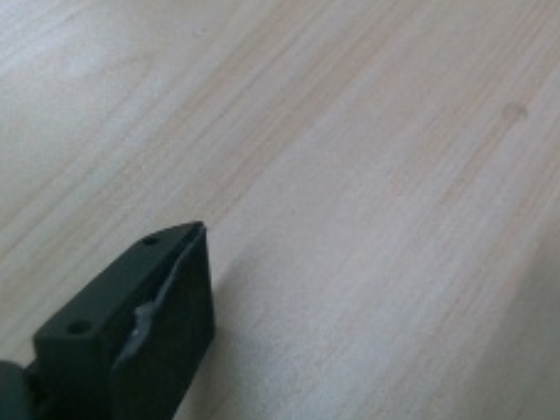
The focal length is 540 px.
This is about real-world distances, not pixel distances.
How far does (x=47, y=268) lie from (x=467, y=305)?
90 mm

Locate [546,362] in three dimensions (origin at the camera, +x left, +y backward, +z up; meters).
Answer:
(-0.052, -0.098, -0.030)

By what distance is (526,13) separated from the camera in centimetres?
14.3

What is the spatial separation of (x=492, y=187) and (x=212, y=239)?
65mm

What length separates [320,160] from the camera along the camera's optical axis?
128 mm

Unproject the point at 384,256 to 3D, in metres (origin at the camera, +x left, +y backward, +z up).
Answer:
(-0.023, -0.113, -0.010)

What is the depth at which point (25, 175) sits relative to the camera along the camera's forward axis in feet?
0.45

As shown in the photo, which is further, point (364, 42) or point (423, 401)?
point (364, 42)

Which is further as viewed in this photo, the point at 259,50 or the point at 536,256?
the point at 259,50

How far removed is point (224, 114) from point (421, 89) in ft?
0.17

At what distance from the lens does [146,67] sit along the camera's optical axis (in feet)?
0.49

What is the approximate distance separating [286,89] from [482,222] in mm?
61

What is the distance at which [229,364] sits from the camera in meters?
0.11

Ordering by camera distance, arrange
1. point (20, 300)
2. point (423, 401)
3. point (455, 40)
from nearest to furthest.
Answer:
1. point (423, 401)
2. point (20, 300)
3. point (455, 40)

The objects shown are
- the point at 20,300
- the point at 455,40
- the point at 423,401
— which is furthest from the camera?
the point at 455,40

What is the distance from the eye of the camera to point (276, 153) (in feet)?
0.43

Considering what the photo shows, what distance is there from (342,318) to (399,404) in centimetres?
2.0

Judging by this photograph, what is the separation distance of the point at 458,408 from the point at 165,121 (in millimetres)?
96

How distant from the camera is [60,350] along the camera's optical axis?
0.07 meters

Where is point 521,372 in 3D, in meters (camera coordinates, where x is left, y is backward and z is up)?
(-0.047, -0.097, -0.032)

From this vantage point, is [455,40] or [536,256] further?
[455,40]

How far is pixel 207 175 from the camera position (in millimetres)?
130

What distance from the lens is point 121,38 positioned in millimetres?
156
